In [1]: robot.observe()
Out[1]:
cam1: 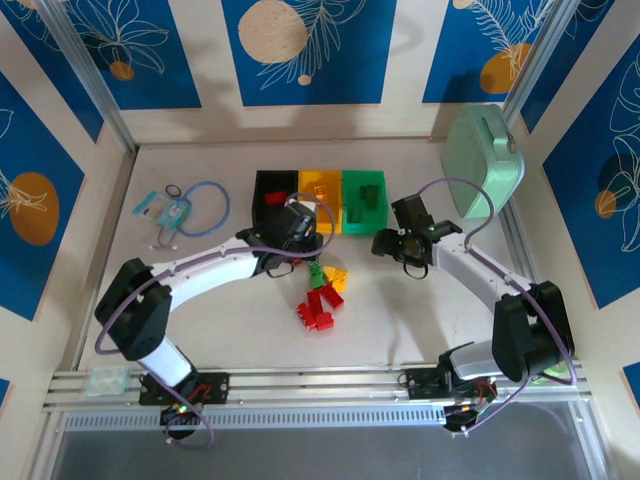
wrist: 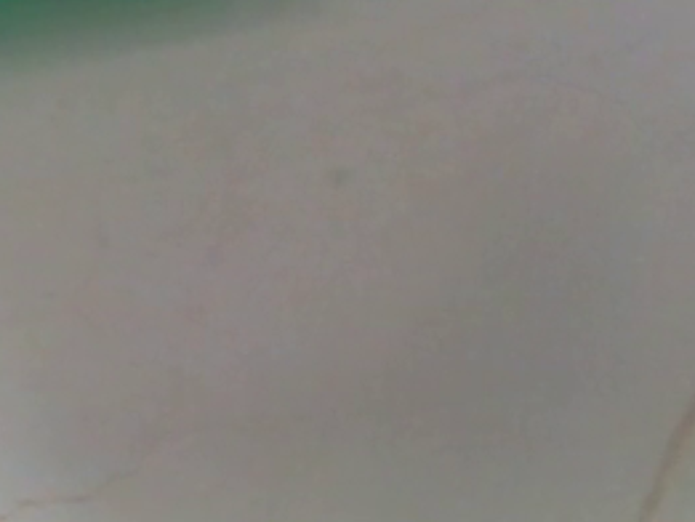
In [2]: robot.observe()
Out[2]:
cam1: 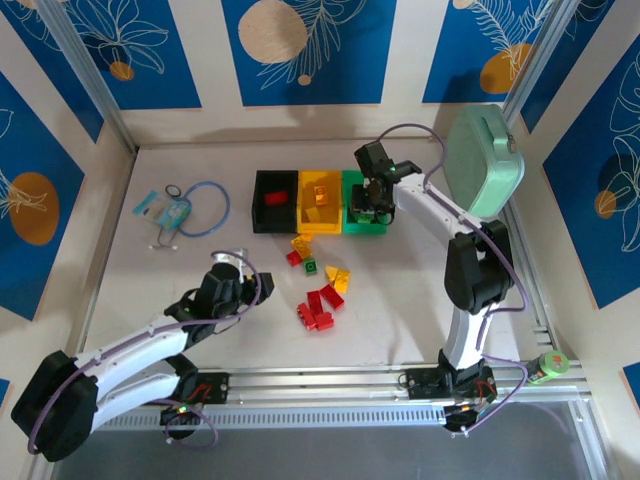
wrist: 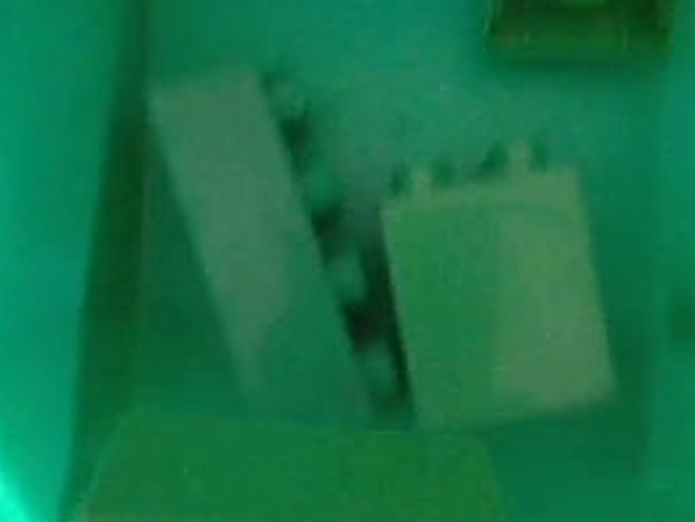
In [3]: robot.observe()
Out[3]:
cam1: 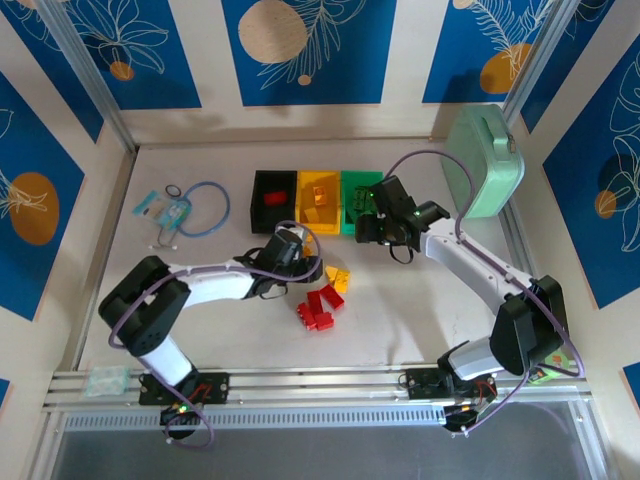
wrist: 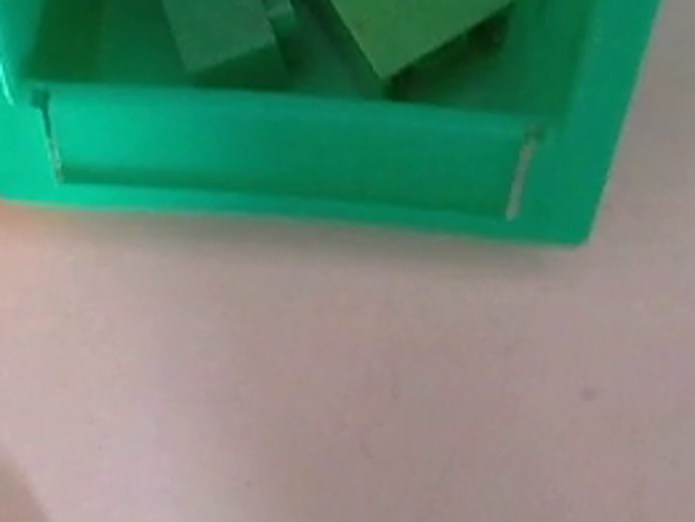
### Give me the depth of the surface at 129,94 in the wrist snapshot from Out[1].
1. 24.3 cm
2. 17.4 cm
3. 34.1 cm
2.

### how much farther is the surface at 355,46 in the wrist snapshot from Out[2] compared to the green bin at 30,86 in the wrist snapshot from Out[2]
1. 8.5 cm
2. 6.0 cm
2.

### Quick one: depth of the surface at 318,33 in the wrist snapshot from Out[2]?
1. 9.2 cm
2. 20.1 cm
2.

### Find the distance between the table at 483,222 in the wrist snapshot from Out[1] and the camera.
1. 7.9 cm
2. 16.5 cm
2.

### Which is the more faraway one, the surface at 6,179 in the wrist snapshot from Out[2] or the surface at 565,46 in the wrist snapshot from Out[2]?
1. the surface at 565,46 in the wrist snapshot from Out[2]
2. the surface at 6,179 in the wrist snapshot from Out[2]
1.

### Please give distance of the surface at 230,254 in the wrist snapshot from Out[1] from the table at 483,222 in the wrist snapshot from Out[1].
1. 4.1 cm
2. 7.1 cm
1.

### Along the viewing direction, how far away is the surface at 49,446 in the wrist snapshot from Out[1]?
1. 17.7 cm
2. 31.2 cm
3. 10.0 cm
1.

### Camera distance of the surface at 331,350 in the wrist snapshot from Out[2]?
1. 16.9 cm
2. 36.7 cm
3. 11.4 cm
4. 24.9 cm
1.

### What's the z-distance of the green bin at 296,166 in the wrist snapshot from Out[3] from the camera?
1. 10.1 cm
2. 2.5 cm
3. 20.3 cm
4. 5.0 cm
3.

